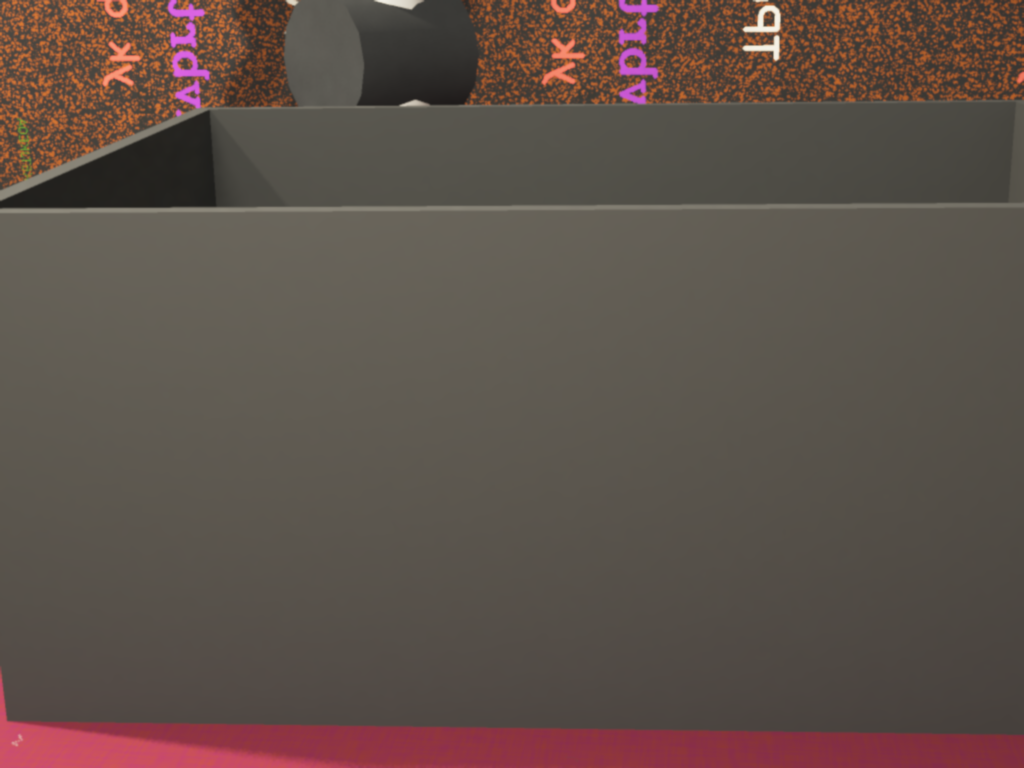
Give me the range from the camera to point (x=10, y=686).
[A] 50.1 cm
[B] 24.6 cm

A

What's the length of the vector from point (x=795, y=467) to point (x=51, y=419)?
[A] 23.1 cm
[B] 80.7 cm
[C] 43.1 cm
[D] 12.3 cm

A

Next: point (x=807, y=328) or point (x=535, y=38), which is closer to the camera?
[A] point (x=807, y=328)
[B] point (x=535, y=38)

A

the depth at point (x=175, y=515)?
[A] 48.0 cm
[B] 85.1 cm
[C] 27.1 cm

A

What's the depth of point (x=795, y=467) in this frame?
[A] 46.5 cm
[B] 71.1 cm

A

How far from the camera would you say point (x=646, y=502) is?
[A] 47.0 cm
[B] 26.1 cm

A

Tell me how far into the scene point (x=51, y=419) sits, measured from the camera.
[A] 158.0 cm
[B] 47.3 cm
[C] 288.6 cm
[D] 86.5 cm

B

